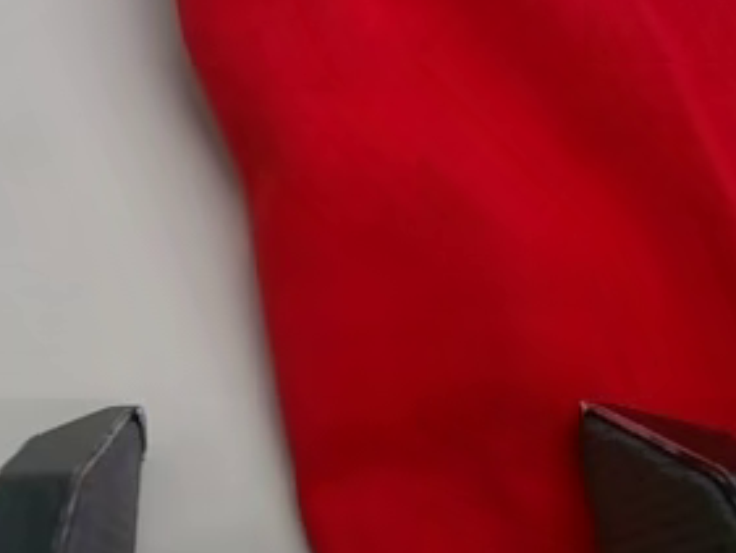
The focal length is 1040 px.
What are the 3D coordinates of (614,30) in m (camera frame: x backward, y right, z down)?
(-0.116, 0.026, -0.026)

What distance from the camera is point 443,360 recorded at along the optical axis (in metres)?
0.097

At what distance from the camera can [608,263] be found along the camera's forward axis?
0.355 ft

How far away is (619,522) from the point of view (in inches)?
3.50

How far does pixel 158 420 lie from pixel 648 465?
49mm

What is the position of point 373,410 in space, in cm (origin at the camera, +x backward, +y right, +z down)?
(-9.5, 0.0, 1.2)

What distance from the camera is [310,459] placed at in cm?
9.5

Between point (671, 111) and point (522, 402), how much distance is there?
0.038 m

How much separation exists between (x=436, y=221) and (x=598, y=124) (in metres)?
0.024

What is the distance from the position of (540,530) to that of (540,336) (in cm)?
1.8

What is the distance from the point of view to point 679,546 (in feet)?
0.256

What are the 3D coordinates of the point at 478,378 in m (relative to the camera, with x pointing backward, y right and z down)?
(-0.096, 0.010, 0.009)

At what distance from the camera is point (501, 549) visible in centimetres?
9.3

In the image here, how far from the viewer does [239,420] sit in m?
0.106

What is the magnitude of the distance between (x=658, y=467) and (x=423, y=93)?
46 millimetres

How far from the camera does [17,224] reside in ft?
0.366

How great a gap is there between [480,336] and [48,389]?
1.74 inches

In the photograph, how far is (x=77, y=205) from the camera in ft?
0.375
